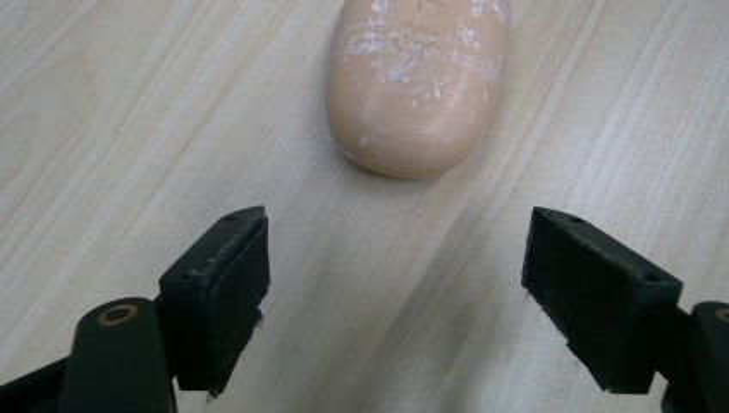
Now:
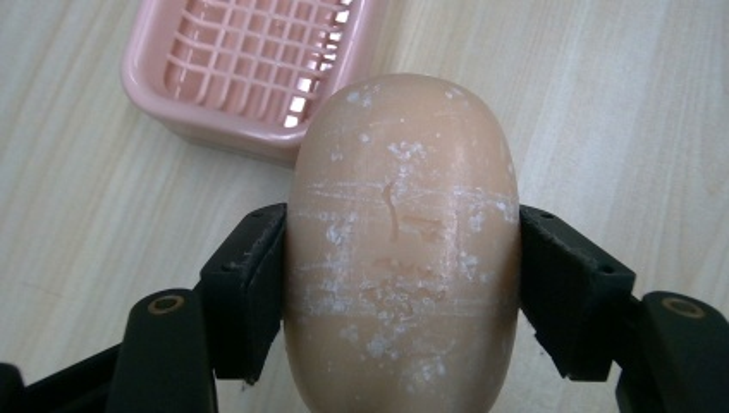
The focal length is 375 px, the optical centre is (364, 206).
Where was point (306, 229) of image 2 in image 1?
moved
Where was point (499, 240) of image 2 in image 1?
moved
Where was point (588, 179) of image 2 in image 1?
out of view
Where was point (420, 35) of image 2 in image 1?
out of view
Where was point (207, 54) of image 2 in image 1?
out of view
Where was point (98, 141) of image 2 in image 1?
out of view
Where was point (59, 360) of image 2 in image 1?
out of view
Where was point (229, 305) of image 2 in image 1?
on the gripper
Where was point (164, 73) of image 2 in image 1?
out of view
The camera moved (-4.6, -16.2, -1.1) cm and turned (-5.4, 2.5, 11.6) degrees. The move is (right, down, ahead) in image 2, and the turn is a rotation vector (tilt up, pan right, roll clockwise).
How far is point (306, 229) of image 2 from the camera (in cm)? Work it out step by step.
Same point in image 1: it moved, so can't triangulate
Depth ≈ 8.1 cm
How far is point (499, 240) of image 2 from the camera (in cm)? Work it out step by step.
Same point in image 1: it moved, so can't triangulate
Depth ≈ 8.0 cm
